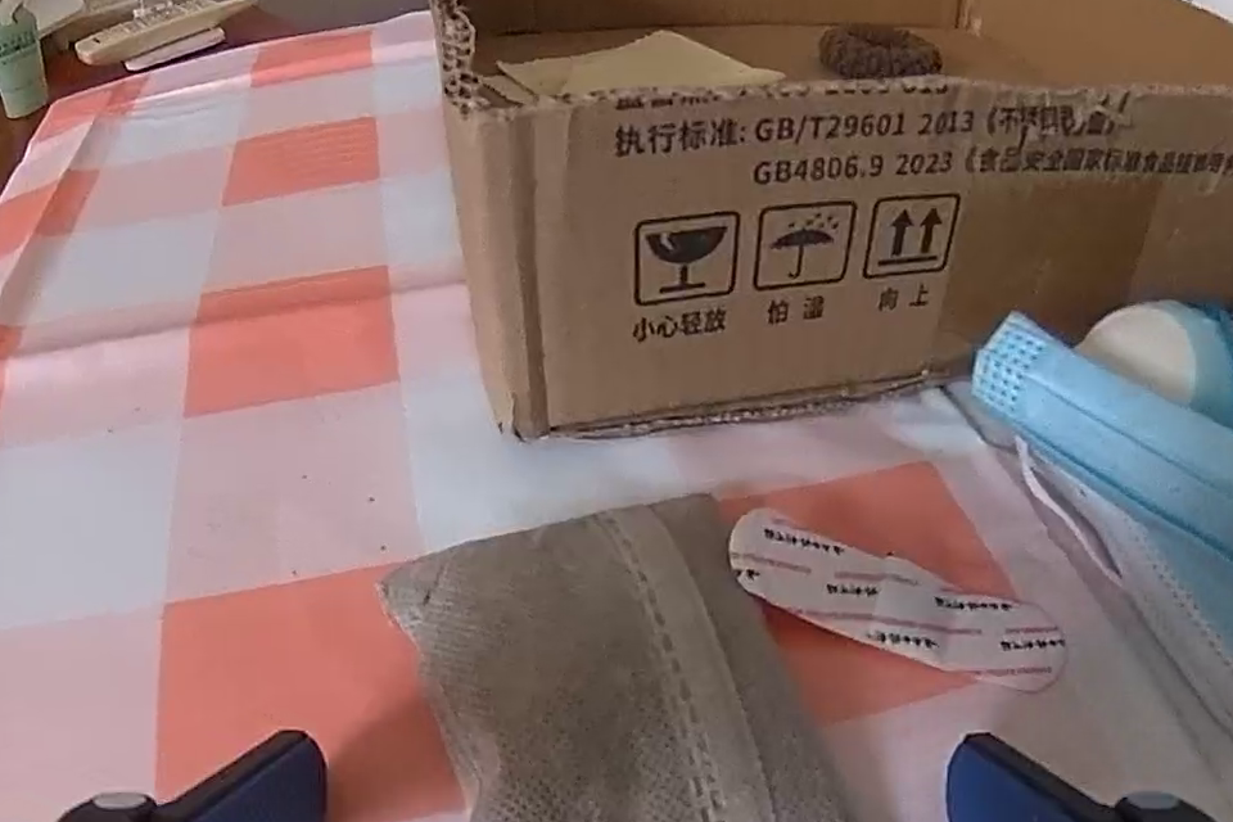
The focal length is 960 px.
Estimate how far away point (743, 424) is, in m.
0.211
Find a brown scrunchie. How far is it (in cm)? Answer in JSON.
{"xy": [850, 49], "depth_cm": 32.0}
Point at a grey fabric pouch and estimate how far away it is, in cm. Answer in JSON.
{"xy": [650, 785], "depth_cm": 13.9}
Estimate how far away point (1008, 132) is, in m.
0.170
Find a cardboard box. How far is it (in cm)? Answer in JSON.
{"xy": [708, 252], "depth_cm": 17.6}
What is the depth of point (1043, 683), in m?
0.164
